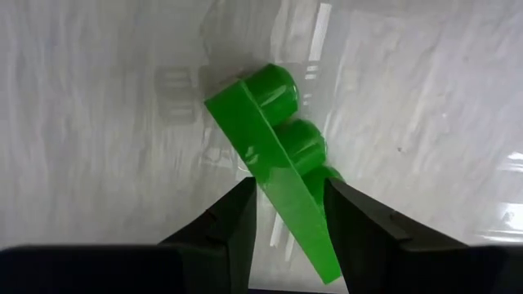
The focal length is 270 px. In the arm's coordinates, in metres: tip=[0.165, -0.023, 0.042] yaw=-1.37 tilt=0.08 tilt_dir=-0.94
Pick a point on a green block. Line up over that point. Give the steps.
Green block: at (279, 143)
Where the gripper would land: (281, 174)
Offset right in the picture ≈ -0.002 m
Offset up in the picture ≈ 0.015 m
Picture right, in the arm's axes = (cos(yaw), sin(yaw)) = (cos(-1.37), sin(-1.37)) = (0.199, -0.980)
Picture up, in the arm's axes = (-sin(yaw), cos(yaw)) = (0.980, 0.199)
Move = offset right × picture right + offset up × picture up = -0.002 × (0.199, -0.980) + 0.015 × (0.980, 0.199) = (0.014, 0.005) m
New position = tip + move = (0.165, -0.023) + (0.014, 0.005) = (0.179, -0.018) m
Length of the move = √(0.014² + 0.005²) = 0.015 m
Already lined up (within 0.02 m)? 0.015 < 0.02, so yes
